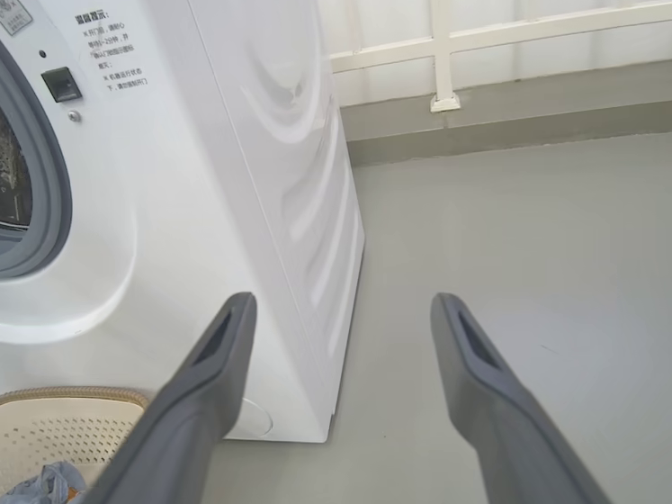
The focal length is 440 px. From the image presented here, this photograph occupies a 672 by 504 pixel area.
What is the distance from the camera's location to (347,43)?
39.59 inches

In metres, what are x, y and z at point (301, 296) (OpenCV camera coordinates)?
(-0.034, 0.044, 0.451)

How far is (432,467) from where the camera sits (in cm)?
47.9

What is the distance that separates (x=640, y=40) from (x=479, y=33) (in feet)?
1.367

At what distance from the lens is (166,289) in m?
0.376

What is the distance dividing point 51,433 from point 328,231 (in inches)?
16.43

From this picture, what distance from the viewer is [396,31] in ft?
3.259

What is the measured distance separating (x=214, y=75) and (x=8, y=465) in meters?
0.537

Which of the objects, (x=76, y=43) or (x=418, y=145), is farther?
(x=418, y=145)

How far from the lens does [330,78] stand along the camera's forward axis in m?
0.611

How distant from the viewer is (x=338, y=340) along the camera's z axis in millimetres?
583

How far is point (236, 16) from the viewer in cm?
33.2

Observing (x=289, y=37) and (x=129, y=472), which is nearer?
(x=129, y=472)

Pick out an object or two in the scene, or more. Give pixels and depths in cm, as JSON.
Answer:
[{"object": "white railing", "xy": [565, 26], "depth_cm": 91.3}]

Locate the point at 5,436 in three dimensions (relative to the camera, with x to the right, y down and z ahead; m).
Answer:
(-0.391, 0.219, 0.524)

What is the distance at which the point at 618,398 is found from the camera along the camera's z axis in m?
0.495

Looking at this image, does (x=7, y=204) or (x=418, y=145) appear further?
(x=418, y=145)

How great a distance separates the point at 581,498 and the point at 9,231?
20.69 inches
